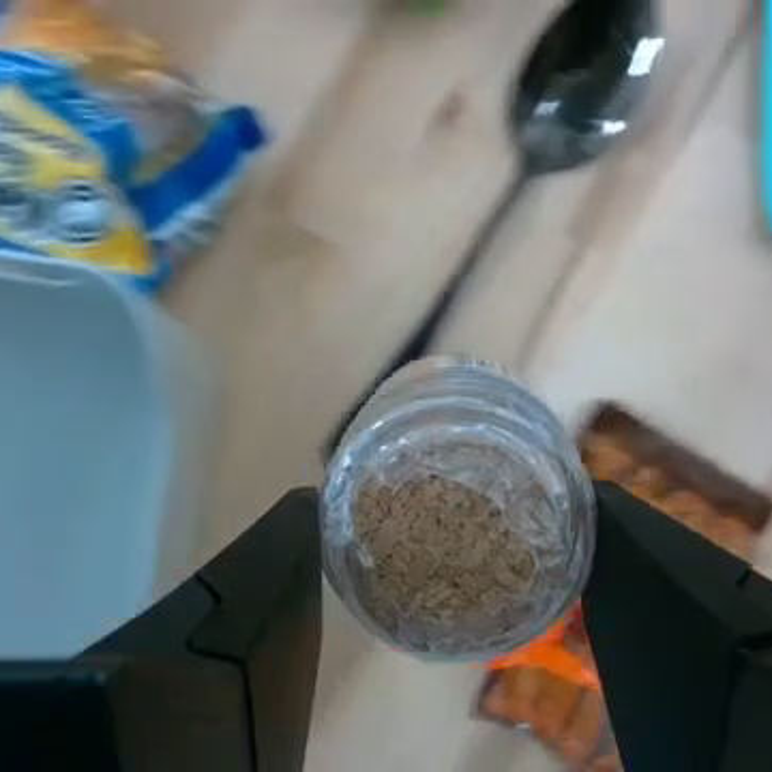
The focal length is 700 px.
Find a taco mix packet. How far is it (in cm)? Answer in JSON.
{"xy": [39, 142], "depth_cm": 21.9}
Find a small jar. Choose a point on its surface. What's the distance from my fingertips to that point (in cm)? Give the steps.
Where the fingertips would meet: at (445, 513), depth: about 11.0 cm
Small jar: at (457, 494), depth: about 8.7 cm
Forward = object depth - fingertip depth = 8.7 - 11.0 = -2.3 cm
Right of the fingertips: about -0.1 cm
Down from the fingertips: about -0.6 cm
Straight-line distance = sqrt(forward^2 + right^2 + down^2) = sqrt((-2.3)^2 + (-0.1)^2 + (-0.6)^2) = 2.4 cm
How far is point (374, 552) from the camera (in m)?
0.09
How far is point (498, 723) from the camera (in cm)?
23.9
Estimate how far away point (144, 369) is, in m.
0.27
